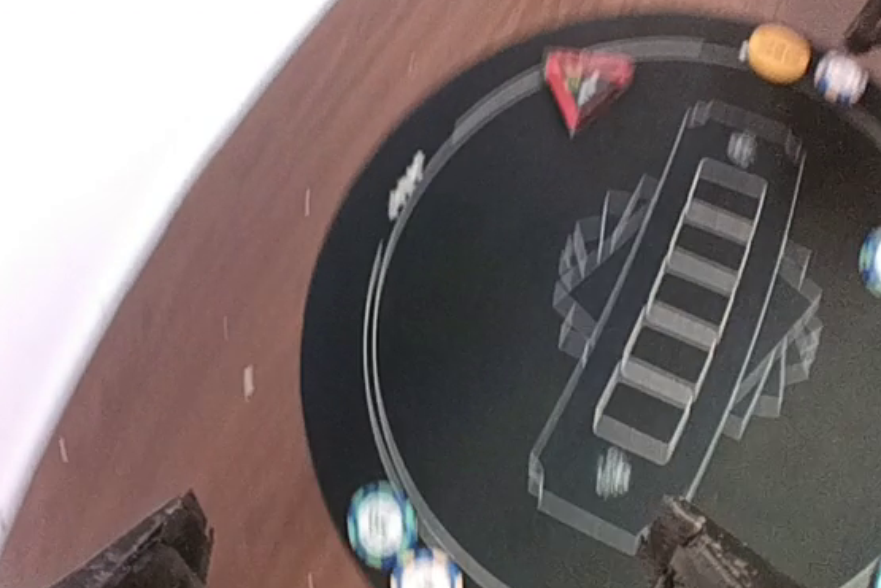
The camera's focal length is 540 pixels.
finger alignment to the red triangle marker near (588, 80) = Right 0.114 m; up 0.057 m
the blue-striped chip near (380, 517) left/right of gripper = Left
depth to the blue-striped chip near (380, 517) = 0.275 m
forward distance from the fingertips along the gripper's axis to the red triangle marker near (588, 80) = 0.312 m
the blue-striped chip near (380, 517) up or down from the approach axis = Down
